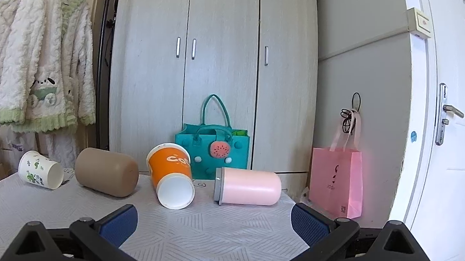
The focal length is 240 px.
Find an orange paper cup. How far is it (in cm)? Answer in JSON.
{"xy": [171, 175], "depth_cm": 35.8}
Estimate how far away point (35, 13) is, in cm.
54.3
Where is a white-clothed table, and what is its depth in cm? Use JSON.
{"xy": [210, 236], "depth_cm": 29.8}
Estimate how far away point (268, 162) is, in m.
1.202
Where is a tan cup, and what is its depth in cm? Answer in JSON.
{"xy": [107, 172], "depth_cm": 36.6}
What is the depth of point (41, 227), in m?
0.068
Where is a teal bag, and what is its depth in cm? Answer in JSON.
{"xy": [210, 146], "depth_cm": 91.6}
